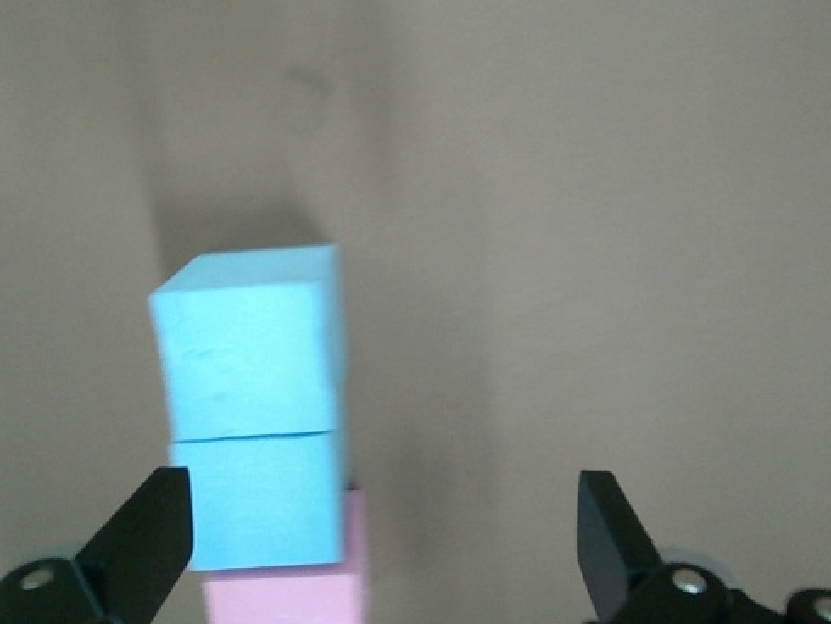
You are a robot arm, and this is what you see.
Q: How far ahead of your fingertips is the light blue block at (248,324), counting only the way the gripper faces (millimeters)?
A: 74
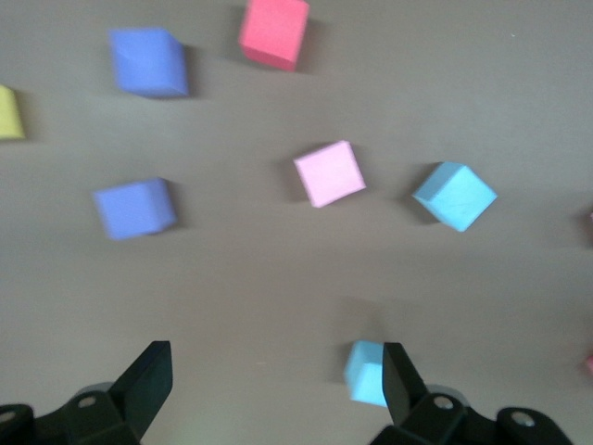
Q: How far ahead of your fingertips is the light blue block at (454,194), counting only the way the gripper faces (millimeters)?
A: 274
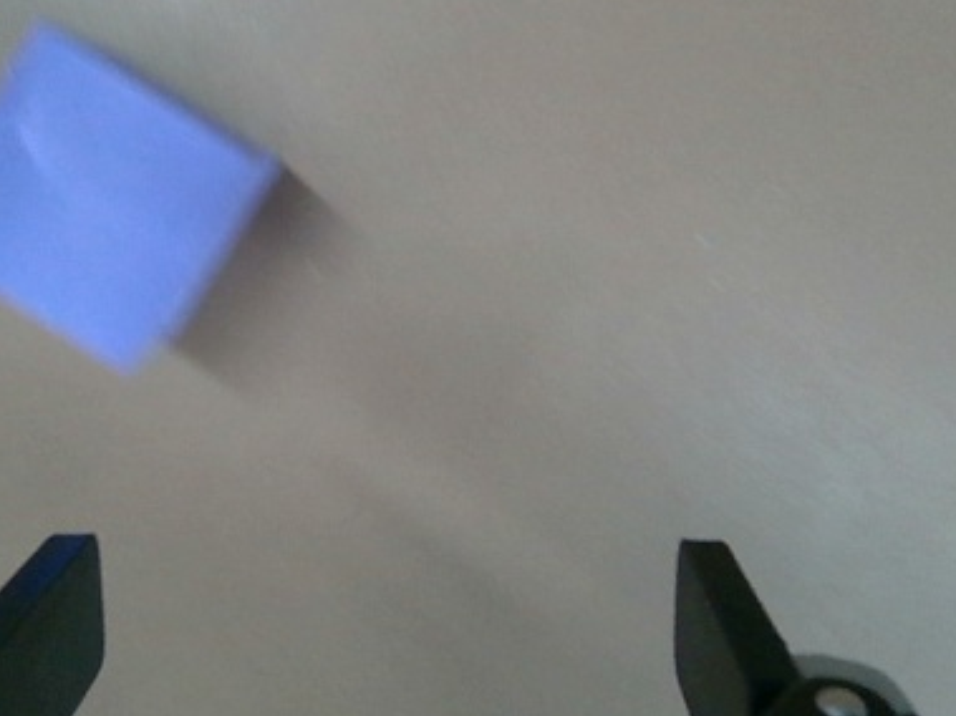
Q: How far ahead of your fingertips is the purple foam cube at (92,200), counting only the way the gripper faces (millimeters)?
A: 70
